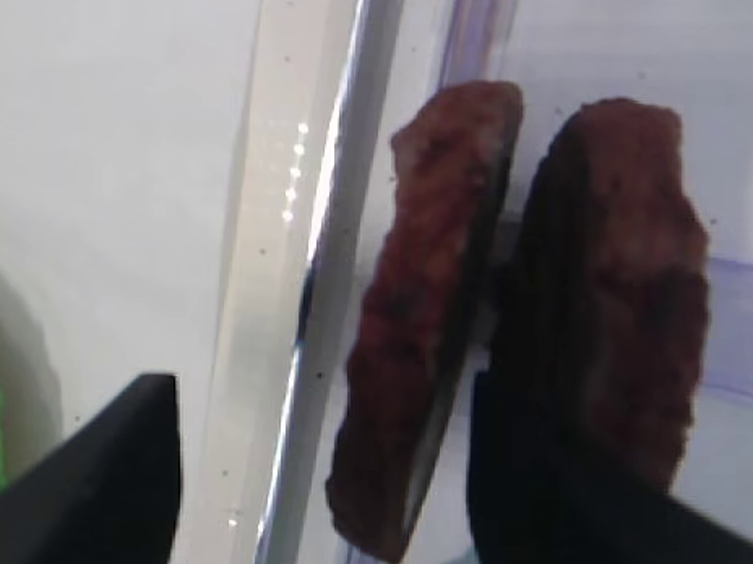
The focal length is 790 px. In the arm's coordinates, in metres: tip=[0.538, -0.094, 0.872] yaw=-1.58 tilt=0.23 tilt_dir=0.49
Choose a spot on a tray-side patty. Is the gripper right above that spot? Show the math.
Tray-side patty: pixel (429, 320)
Going straight down, the gripper lands at: (323, 424)
Gap right in the picture ≈ 0.015 m
Gap up in the picture ≈ 0.019 m
Picture right, in the arm's axes = (cos(yaw), sin(yaw)) = (cos(-1.58), sin(-1.58)) = (-0.009, -1.000)
Picture up, in the arm's axes = (-sin(yaw), cos(yaw)) = (1.000, -0.009)
Move = gap right × picture right + gap up × picture up = 0.015 × (-0.009, -1.000) + 0.019 × (1.000, -0.009) = (0.019, -0.015) m
Target = tip + move = (0.538, -0.094) + (0.019, -0.015) = (0.557, -0.109) m
Distance to move = √(0.019² + (-0.015)²) = 0.024 m
Lined up (within 0.02 m)? 0.024 ≥ 0.02, so no
